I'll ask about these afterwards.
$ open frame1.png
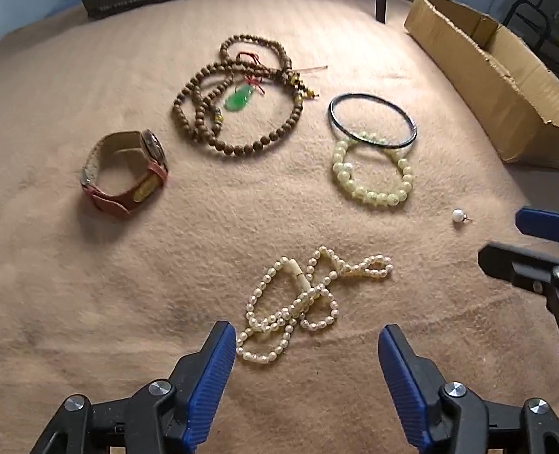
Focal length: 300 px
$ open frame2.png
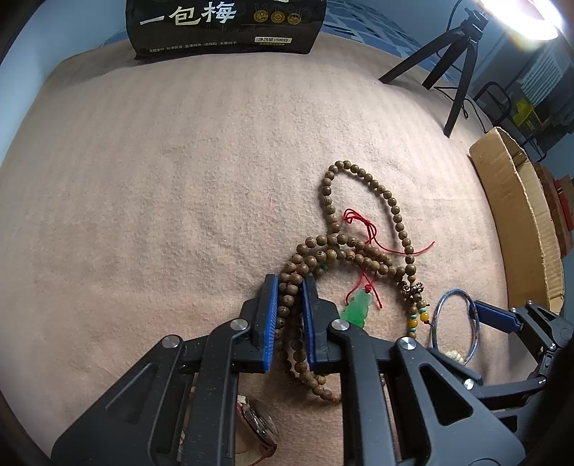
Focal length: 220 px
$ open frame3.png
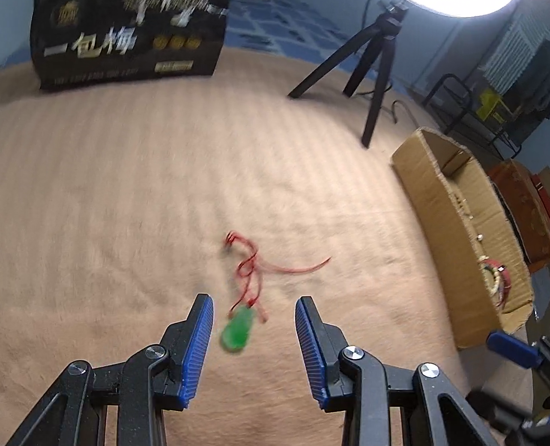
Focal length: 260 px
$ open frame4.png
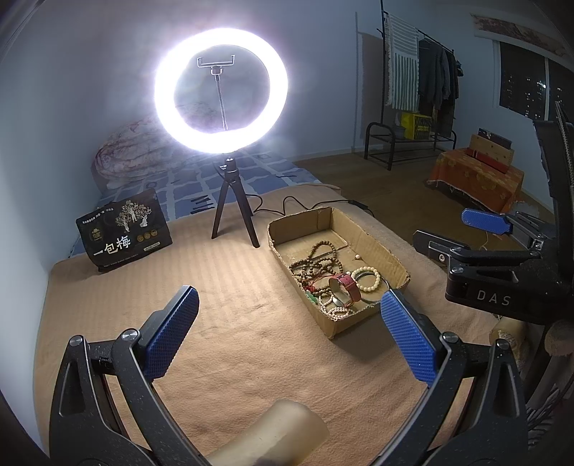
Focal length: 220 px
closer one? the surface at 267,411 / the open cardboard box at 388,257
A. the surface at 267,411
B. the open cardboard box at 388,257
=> A
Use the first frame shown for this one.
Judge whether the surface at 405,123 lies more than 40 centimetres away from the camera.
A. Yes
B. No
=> B
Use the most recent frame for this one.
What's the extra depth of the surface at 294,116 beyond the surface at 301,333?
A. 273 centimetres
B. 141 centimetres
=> B
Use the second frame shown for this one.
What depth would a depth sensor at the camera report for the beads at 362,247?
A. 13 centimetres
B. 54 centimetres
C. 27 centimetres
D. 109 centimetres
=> A
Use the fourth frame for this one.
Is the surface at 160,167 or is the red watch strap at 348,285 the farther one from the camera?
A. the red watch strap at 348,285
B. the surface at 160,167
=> B
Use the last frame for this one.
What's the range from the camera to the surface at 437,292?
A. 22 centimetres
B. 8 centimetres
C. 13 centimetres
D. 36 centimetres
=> D
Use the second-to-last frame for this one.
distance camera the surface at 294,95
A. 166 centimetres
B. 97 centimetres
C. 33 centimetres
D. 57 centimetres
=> C
